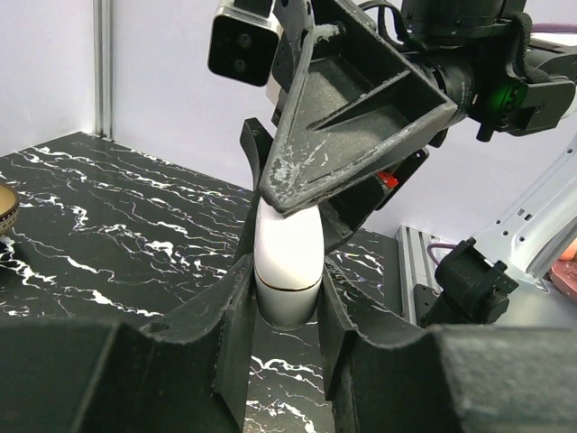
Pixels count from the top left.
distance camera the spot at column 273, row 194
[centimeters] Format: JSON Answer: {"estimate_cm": 10.9}
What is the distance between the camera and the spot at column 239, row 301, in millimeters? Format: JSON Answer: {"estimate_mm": 101}
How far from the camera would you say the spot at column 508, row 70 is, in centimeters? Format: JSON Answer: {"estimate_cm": 21.8}
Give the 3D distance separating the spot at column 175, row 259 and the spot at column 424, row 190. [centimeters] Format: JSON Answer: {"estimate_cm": 53.0}
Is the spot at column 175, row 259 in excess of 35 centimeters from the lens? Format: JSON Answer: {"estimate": true}
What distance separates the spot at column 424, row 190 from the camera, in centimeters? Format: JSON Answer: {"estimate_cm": 75.4}
